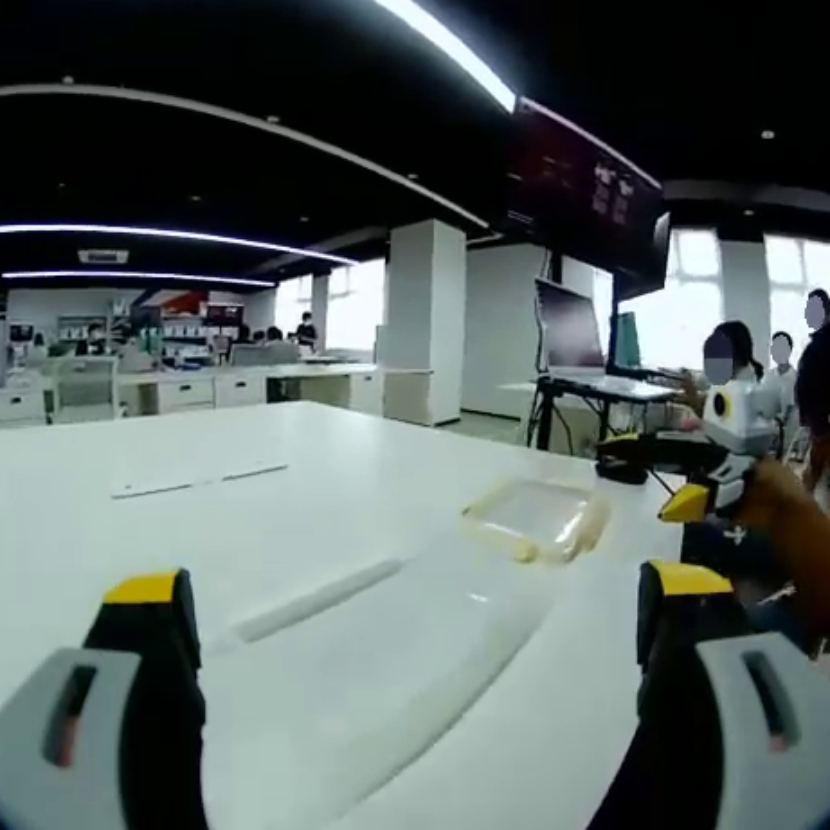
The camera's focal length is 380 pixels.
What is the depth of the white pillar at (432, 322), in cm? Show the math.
Real span ≈ 99.6 cm
Edges: (386, 321), (463, 324)
Span in the image = √((463 - 386)² + (324 - 321)²) = 77 px
Distance = focal length × real span / span in the image = 380 × 99.6 / 77 = 491.5 cm
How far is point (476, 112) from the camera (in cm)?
234.8
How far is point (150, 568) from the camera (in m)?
0.267
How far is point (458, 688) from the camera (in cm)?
18.5
